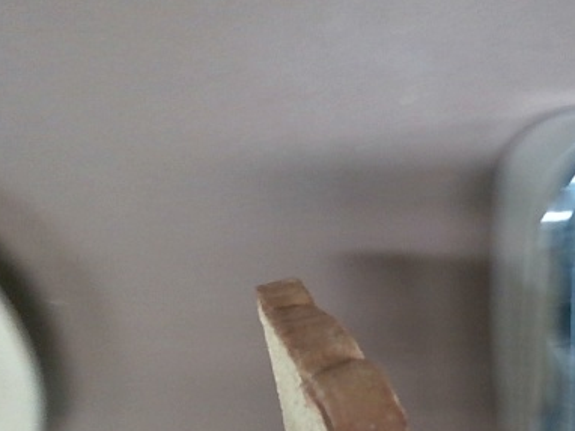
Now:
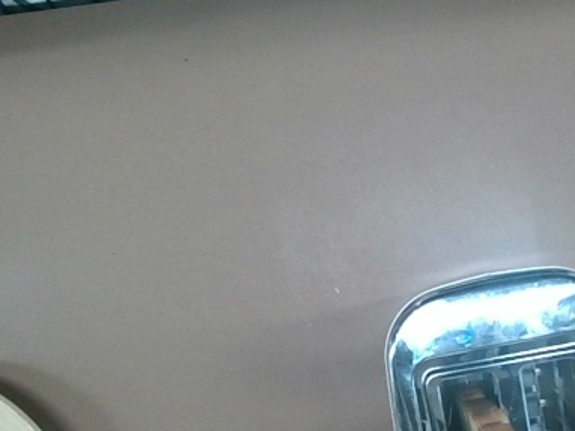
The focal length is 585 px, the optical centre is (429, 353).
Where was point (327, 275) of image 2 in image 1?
[397, 73]
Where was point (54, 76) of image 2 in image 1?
out of view
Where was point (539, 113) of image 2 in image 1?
out of view
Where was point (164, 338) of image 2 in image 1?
[148, 141]
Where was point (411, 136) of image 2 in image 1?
out of view
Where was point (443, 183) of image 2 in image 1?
out of view
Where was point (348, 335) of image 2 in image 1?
[416, 169]
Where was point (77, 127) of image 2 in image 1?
out of view
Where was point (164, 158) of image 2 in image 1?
out of view
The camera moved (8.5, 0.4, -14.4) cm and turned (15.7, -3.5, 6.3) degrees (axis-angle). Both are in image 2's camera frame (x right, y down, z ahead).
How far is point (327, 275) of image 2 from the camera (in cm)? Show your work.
Match in image 1: (397, 73)
Lens distortion: small
Corrected for the turn = (397, 73) rotated by (-15.7, 3.5, -6.3) degrees = (415, 254)
Shift in x = 415 - 327 = 88 px
Pixels from centre = 415 - 429 = -14 px
Depth = (focal length × move right - pixels from centre × move ahead) / shift = (585 × 8.5 - (-14) × (-14.4)) / 88 = (4972.5 - 201.6) / 88 = 4770.9 / 88 = 54.2 cm
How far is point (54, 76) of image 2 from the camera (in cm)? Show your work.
Match in image 1: out of view, so can't triangulate
Estimated depth ≈ 53.1 cm
